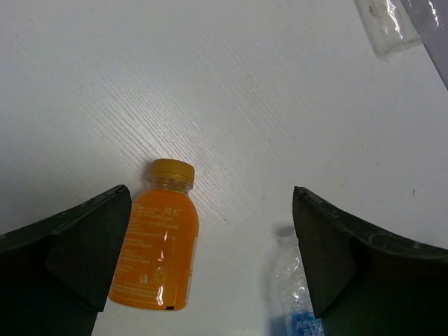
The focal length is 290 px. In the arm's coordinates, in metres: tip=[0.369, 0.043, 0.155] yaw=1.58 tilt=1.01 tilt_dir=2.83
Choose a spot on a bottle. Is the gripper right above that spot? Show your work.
Bottle: pixel (152, 276)
Where the gripper would land: (159, 185)
Offset right in the picture ≈ -0.013 m
Offset up in the picture ≈ -0.065 m
Picture right, in the arm's axes = (cos(yaw), sin(yaw)) = (cos(1.58), sin(1.58)) = (-0.009, 1.000)
Picture up, in the arm's axes = (-sin(yaw), cos(yaw)) = (-1.000, -0.009)
Move = offset right · picture right + offset up · picture up = -0.013 · (-0.009, 1.000) + (-0.065) · (-1.000, -0.009) = (0.065, -0.012) m
New position = tip + move = (0.369, 0.043) + (0.065, -0.012) = (0.434, 0.031) m
Distance to move = √(0.065² + (-0.012)²) = 0.066 m
Lined up (within 0.02 m)? 0.066 ≥ 0.02, so no
